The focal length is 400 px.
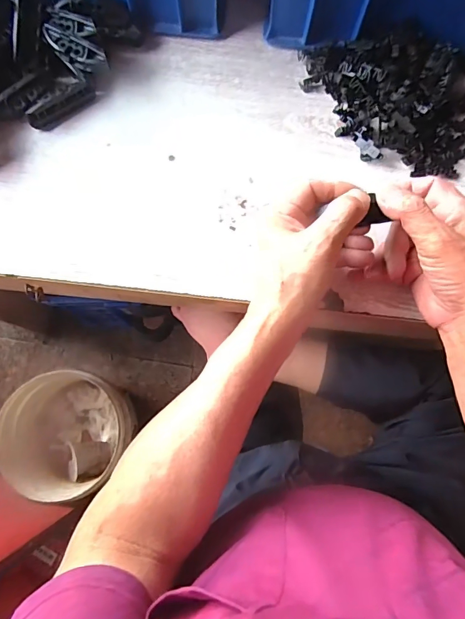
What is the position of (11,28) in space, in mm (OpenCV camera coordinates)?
(-210, -268, 381)

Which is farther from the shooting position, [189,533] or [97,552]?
[189,533]

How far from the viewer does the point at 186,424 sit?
316 millimetres

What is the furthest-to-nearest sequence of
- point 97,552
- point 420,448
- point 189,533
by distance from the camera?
1. point 420,448
2. point 189,533
3. point 97,552

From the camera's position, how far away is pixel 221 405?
30.4 centimetres

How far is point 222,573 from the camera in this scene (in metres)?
0.306

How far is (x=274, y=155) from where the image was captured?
0.401 meters

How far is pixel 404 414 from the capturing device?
52.0 cm

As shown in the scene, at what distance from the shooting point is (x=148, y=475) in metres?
0.306

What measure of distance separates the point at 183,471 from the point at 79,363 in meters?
0.901

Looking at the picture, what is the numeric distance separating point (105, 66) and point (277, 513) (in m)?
0.447

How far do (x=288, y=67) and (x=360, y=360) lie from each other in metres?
0.368

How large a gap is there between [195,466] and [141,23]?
0.434m

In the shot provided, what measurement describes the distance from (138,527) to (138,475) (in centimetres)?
3.7

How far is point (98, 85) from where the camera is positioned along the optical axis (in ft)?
1.352

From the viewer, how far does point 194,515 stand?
31.8 cm

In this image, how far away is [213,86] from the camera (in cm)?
41.8

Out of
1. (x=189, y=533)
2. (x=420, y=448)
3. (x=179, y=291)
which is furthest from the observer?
(x=420, y=448)

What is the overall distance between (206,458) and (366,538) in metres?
0.134

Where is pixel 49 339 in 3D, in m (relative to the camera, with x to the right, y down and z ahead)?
(-0.512, 0.085, 1.121)

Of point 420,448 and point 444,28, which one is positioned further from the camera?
point 420,448

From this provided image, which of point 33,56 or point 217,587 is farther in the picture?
point 33,56

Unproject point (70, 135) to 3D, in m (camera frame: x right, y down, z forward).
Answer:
(-0.164, -0.176, 0.404)
